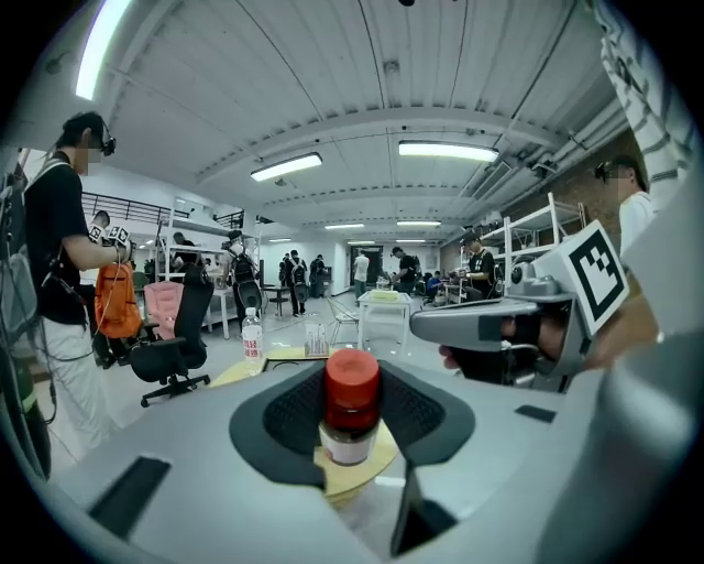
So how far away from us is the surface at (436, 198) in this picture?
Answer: Around 10.6 feet
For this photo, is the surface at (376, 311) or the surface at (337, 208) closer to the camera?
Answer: The surface at (376, 311)
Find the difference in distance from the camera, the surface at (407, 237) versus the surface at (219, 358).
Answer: Around 10.7 feet
